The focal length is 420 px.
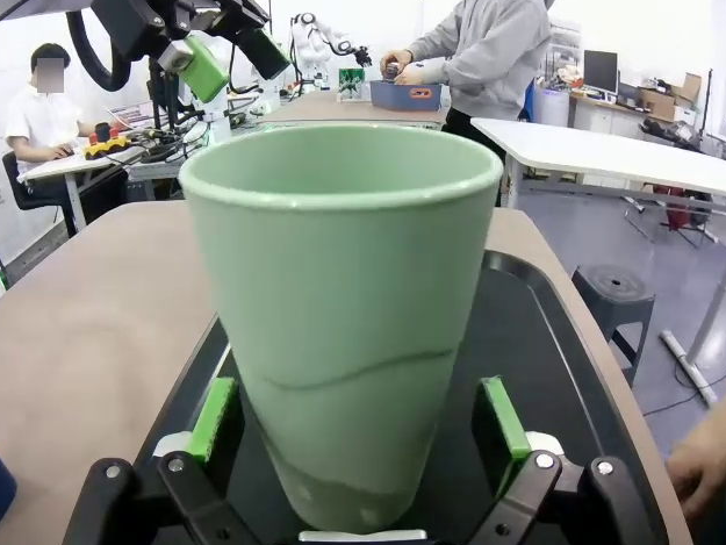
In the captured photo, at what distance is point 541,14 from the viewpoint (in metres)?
1.031

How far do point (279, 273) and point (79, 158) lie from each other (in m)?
1.948

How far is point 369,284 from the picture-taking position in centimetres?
8.6

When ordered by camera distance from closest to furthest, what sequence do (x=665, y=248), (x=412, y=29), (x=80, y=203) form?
(x=80, y=203)
(x=665, y=248)
(x=412, y=29)

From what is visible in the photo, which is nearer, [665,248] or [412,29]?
[665,248]

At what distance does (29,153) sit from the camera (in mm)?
1652

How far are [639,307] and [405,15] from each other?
3041mm

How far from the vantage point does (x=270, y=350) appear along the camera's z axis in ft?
0.331

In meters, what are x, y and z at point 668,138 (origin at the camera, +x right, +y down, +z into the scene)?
(2.792, -1.241, 2.992)

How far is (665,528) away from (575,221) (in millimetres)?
3094

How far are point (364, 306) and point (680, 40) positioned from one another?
502.6cm

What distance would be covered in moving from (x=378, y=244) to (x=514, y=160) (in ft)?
3.602

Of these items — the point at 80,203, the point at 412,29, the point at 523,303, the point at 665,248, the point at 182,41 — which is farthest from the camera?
the point at 412,29

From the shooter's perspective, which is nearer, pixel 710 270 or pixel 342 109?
pixel 342 109

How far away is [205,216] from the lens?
0.089 meters

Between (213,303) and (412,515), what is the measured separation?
0.240 metres

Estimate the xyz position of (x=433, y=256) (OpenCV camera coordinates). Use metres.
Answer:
(0.015, -0.003, 0.087)

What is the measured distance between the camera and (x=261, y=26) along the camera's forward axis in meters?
0.280

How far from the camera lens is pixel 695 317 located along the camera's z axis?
68.93 inches

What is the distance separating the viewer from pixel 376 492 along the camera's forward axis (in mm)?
138

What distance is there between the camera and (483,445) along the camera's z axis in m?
0.119

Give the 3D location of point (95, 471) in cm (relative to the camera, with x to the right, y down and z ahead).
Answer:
(-6.5, 4.8, 8.0)

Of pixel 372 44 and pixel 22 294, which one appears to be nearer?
pixel 22 294
